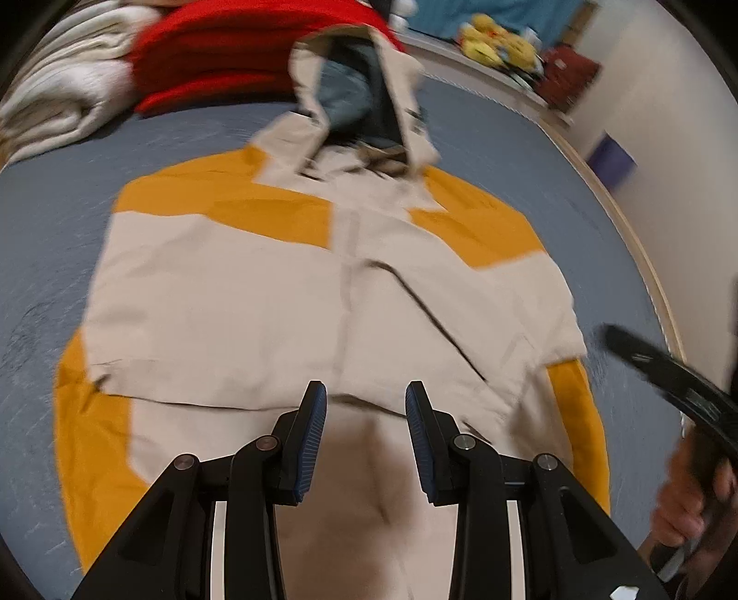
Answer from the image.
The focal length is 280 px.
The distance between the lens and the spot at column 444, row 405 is 22 centimeters.
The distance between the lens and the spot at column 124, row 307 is 17 centimeters.
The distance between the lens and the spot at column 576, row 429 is 24 centimeters.
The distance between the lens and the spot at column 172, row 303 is 20 centimeters.
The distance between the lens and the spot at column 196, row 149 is 32 centimeters.
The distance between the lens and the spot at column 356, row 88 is 30 centimeters.
